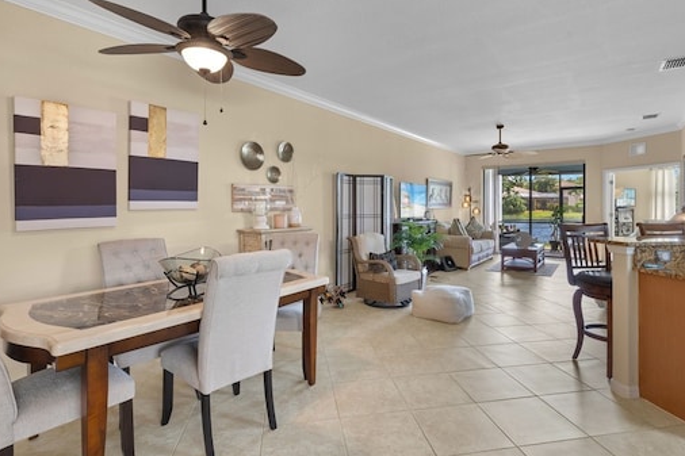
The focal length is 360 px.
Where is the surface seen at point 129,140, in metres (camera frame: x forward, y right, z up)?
(3.08, -1.79, 0.75)

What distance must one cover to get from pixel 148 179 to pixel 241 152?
41.8 inches

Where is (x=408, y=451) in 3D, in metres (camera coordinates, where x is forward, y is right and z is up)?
(1.95, 0.36, -1.20)

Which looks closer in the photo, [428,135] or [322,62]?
[322,62]

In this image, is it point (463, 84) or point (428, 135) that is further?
point (428, 135)

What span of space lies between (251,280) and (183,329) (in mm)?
433

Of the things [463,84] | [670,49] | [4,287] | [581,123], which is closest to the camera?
[4,287]

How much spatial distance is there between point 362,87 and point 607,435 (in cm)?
398

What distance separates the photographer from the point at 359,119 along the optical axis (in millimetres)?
5681

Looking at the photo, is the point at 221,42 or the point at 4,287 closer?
the point at 221,42

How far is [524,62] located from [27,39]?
4.19 m

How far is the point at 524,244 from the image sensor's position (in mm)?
6782

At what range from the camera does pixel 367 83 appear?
13.8 ft

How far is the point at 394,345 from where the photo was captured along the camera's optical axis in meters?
3.37

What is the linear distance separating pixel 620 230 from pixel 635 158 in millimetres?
2581

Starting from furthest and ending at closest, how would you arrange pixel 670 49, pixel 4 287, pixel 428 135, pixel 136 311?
1. pixel 428 135
2. pixel 670 49
3. pixel 4 287
4. pixel 136 311

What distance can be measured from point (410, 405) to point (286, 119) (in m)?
3.50

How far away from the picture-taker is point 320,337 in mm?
3621

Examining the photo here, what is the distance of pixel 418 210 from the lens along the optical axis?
744cm

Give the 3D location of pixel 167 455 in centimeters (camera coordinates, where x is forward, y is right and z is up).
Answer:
(202, -93, -122)

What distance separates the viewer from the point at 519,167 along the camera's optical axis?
30.6 ft

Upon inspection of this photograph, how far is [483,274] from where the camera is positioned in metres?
6.67

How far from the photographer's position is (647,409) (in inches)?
87.2
